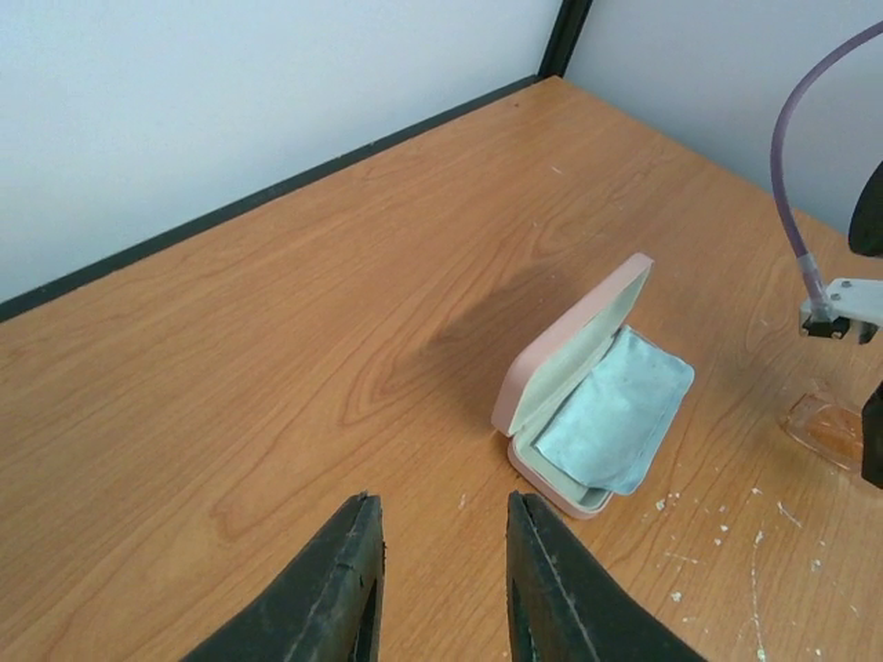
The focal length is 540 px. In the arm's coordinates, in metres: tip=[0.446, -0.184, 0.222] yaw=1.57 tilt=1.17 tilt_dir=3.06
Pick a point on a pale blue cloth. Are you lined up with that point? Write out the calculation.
Pale blue cloth: pixel (609, 428)
Spot straight below the gripper: below the image
Error right in the image ~ 0.158 m
Error up in the image ~ 0.164 m
Image right, in the arm's axes = (cos(yaw), sin(yaw)) = (cos(1.57), sin(1.57)) = (0.001, 1.000)
Image up, in the arm's axes = (-sin(yaw), cos(yaw)) = (-1.000, 0.001)
Move = error right * image right + error up * image up = 0.158 * (0.001, 1.000) + 0.164 * (-1.000, 0.001) = (-0.164, 0.158) m
Goal = tip + move = (0.446, -0.184) + (-0.164, 0.158) = (0.282, -0.026) m
Length of the move = sqrt((-0.164)**2 + 0.158**2) = 0.228 m
Lined up (within 0.02 m)? 0.228 >= 0.02, so no
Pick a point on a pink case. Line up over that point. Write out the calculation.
Pink case: pixel (559, 359)
Spot straight below the gripper: below the image
Error right in the image ~ 0.103 m
Error up in the image ~ 0.174 m
Image right, in the arm's axes = (cos(yaw), sin(yaw)) = (cos(1.57), sin(1.57)) = (0.001, 1.000)
Image up, in the arm's axes = (-sin(yaw), cos(yaw)) = (-1.000, 0.001)
Move = error right * image right + error up * image up = 0.103 * (0.001, 1.000) + 0.174 * (-1.000, 0.001) = (-0.174, 0.103) m
Goal = tip + move = (0.446, -0.184) + (-0.174, 0.103) = (0.272, -0.081) m
Length of the move = sqrt((-0.174)**2 + 0.103**2) = 0.202 m
Already lined up (within 0.02 m)? 0.202 >= 0.02, so no
